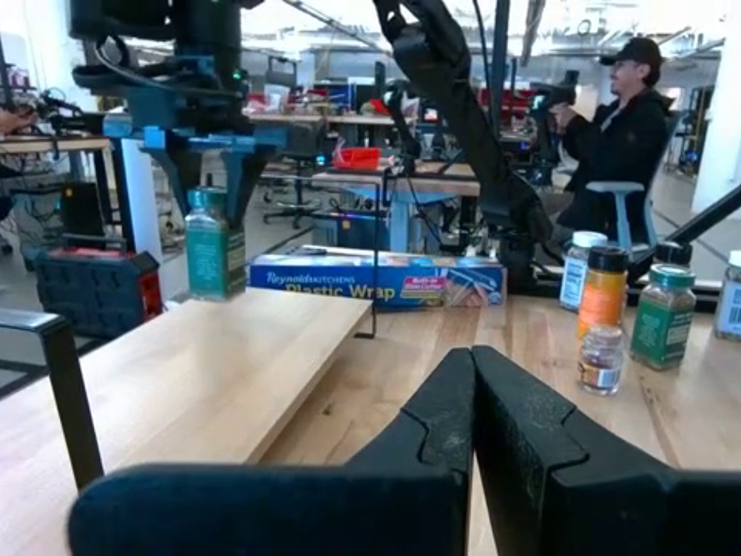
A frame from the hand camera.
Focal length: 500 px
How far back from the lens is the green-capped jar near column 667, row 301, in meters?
0.524 m.
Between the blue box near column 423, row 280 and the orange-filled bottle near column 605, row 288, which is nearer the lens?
The orange-filled bottle is nearer the lens.
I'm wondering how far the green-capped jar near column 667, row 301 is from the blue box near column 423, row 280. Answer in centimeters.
Roughly 30.2 cm in a straight line.
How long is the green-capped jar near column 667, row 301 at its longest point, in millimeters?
I'd put the green-capped jar near column 667, row 301 at 111 mm.
